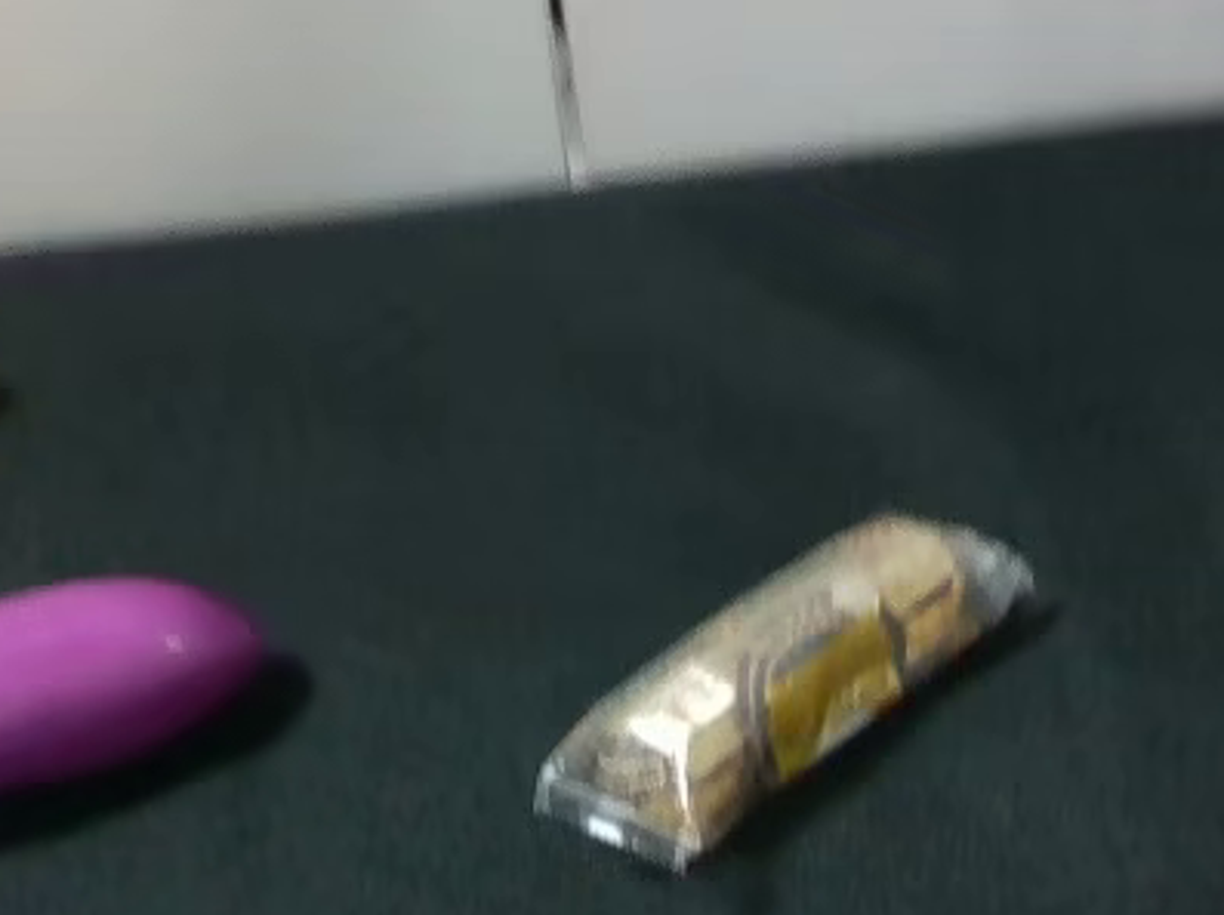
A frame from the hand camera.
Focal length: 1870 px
If a finger tracing straight across the picture must touch the packet at column 830, row 642 before the purple eggplant, does it start from the left or right?
Right
To slide the purple eggplant toward the packet at column 830, row 642, which way should I push it, left or right, from the camera's view?
Right
